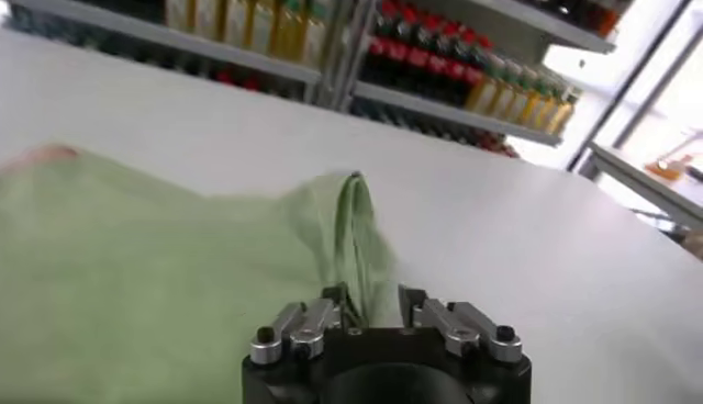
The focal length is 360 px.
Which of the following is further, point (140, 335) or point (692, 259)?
point (692, 259)

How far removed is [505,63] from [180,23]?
103.5 cm

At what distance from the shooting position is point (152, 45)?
1.128m

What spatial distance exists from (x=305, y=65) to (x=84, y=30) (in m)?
0.657

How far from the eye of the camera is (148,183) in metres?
0.293

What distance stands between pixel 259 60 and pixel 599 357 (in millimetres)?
1016

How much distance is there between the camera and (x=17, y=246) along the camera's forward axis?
21.2 cm

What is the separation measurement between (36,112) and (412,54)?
3.318 ft

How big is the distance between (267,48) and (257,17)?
3.32 inches

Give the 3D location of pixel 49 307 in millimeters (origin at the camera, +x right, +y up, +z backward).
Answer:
(-160, -53, -190)

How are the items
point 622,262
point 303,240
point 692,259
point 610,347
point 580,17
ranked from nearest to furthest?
point 303,240, point 610,347, point 622,262, point 692,259, point 580,17

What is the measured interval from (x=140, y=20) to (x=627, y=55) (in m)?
2.141

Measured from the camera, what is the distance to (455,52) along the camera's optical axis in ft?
3.825

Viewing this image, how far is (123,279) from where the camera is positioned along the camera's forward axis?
0.216 m

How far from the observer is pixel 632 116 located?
216.7 cm

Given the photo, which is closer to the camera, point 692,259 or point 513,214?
point 513,214

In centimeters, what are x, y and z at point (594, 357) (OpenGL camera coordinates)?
(21.7, -13.3, -32.0)

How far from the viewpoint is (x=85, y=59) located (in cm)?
46.5

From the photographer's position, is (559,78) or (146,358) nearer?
(146,358)

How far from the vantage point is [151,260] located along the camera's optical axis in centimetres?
23.2

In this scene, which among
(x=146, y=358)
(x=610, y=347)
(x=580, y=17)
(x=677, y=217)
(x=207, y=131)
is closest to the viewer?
(x=146, y=358)

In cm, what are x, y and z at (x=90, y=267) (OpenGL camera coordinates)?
(-15.7, -3.6, -21.6)

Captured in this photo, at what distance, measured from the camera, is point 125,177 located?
0.947ft
